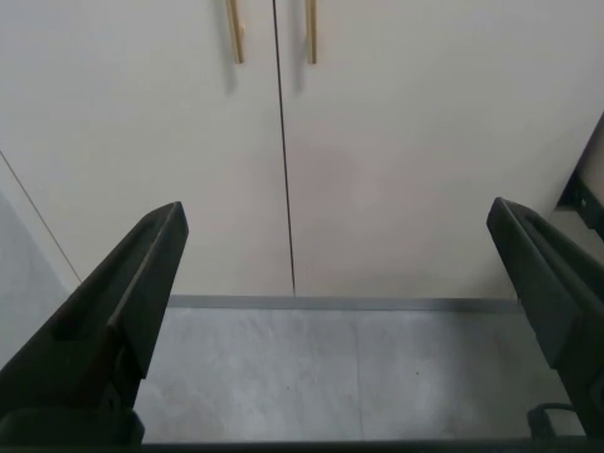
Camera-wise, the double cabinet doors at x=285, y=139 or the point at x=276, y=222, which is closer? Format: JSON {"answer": "double cabinet doors at x=285, y=139"}
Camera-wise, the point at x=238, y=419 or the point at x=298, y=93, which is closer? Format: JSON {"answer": "point at x=298, y=93"}
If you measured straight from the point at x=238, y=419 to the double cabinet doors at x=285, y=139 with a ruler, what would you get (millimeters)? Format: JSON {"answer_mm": 502}
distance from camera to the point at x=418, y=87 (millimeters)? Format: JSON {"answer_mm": 496}
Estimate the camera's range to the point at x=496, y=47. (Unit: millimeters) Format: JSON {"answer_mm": 460}
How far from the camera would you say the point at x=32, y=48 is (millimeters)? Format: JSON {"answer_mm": 479}
